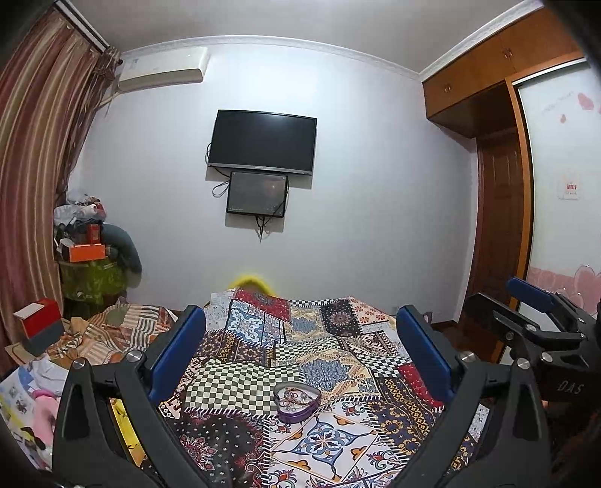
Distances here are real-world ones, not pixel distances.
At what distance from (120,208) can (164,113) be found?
83.8 centimetres

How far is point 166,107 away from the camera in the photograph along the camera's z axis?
1385mm

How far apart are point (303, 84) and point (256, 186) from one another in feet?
3.058

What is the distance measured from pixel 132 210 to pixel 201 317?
1849 mm

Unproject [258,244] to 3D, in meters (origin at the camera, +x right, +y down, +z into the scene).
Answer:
(-0.301, 0.021, 1.625)

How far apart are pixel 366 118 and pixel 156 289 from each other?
216.1 centimetres

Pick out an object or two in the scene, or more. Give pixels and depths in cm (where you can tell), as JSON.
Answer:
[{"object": "patchwork bedspread", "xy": [330, 443]}, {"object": "open heart-shaped tin", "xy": [297, 413], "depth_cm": 35.0}]

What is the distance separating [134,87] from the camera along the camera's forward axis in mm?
1280

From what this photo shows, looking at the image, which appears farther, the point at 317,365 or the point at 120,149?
the point at 120,149

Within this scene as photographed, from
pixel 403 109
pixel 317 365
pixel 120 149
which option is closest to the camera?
pixel 317 365

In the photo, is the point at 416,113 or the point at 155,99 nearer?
the point at 155,99

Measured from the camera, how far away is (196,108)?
143.0 centimetres

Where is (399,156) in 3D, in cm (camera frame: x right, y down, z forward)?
(81.5, -71.1, 171.1)

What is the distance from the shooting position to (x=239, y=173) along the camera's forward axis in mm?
1478

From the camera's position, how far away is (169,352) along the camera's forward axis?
7.7 cm

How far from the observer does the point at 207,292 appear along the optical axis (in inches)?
63.02

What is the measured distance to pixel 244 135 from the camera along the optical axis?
4.762 feet

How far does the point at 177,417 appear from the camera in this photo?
1.045 ft
